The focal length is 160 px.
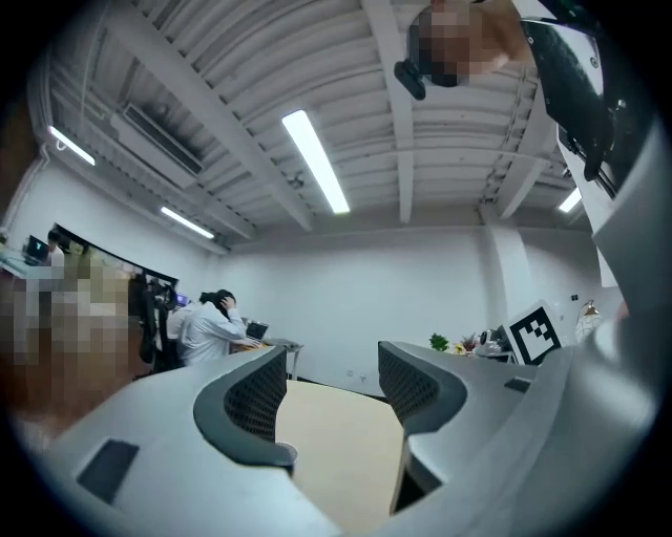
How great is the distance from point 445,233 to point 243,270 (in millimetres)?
4210

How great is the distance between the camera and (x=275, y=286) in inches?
117.83

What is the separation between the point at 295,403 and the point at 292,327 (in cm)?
217.4

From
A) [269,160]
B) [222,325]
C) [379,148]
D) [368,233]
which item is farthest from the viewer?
[368,233]

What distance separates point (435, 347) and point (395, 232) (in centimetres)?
183.1

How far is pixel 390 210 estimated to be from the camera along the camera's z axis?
2584 millimetres

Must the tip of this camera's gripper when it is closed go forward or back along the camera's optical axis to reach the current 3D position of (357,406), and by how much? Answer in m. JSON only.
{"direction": "forward", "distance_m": 0.474}

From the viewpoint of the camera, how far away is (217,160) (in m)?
1.779

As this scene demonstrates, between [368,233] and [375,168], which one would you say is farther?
[368,233]

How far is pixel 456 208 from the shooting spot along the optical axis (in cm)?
220.7

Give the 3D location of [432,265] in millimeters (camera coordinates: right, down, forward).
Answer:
(1520, 6, 2171)

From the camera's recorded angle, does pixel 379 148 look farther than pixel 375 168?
No

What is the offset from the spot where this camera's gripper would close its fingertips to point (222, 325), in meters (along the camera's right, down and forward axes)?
(-0.815, 0.391, 0.878)

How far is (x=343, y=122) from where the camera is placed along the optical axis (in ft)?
4.352

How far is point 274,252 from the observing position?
3297 mm

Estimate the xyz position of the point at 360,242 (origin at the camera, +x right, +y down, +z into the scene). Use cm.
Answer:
(49.6, -39.4, 268.8)

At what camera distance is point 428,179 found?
189.1 centimetres

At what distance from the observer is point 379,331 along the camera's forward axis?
2137 mm

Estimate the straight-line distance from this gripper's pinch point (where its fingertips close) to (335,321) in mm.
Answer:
2432

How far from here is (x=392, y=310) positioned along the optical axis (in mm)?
2175

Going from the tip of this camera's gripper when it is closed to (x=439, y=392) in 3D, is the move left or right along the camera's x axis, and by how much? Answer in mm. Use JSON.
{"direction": "right", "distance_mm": 34}

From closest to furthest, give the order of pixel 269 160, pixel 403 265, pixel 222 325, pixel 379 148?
pixel 222 325 → pixel 379 148 → pixel 269 160 → pixel 403 265

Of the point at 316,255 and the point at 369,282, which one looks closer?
the point at 369,282

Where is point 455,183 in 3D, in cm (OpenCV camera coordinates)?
(180.5, -121.3, 181.8)

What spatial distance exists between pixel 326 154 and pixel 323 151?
44 millimetres

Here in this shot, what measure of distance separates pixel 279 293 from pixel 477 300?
10.784 feet

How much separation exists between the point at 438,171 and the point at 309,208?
2.186 meters
